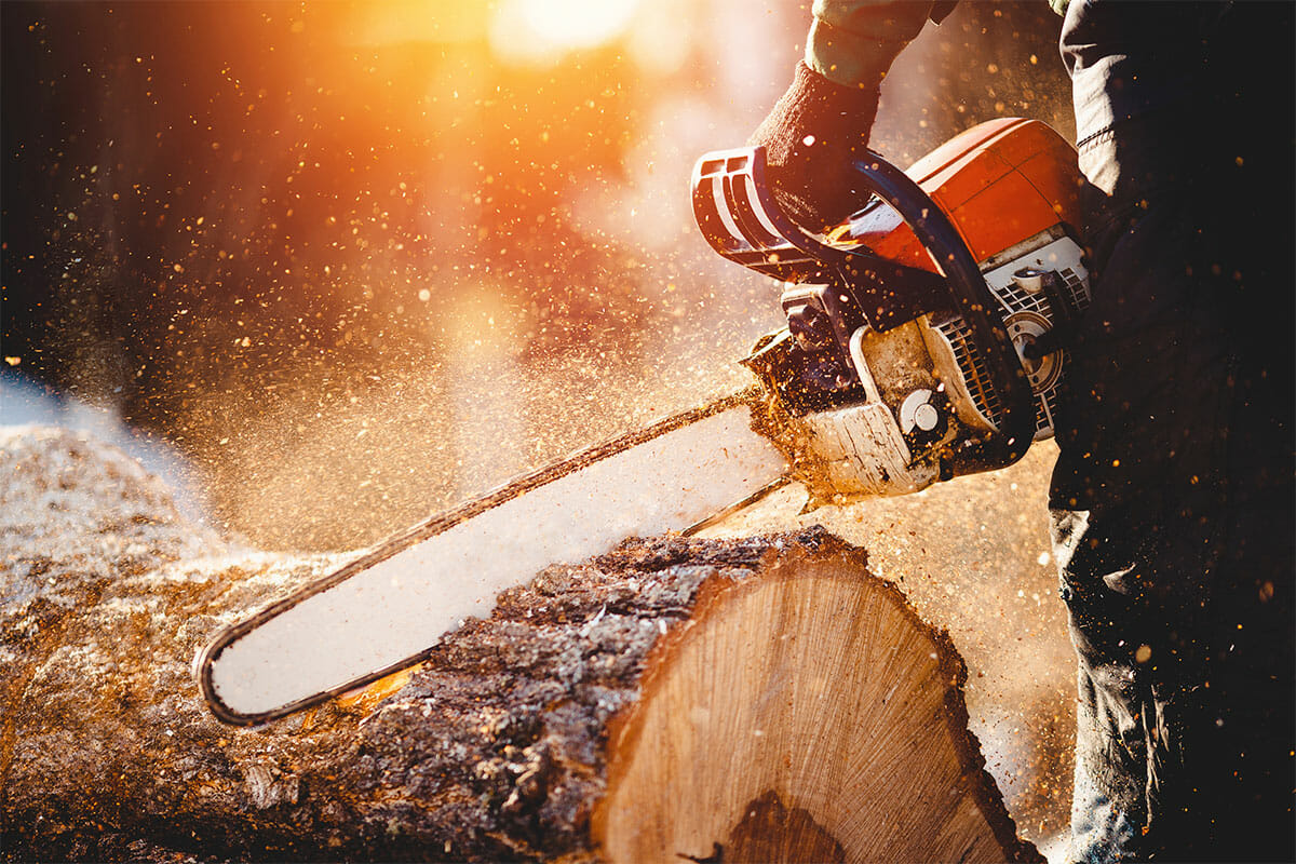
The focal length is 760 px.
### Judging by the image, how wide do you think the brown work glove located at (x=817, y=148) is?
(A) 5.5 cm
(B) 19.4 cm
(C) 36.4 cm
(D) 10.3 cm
D

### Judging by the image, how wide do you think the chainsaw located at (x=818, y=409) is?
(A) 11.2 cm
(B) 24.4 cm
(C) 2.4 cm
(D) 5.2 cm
B

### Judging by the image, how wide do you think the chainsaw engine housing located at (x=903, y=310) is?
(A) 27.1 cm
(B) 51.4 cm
A

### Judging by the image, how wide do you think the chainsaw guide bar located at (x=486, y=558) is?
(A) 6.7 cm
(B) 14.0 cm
A

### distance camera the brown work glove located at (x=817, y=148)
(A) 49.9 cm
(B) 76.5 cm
A

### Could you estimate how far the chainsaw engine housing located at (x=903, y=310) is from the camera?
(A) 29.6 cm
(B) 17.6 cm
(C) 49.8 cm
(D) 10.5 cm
C

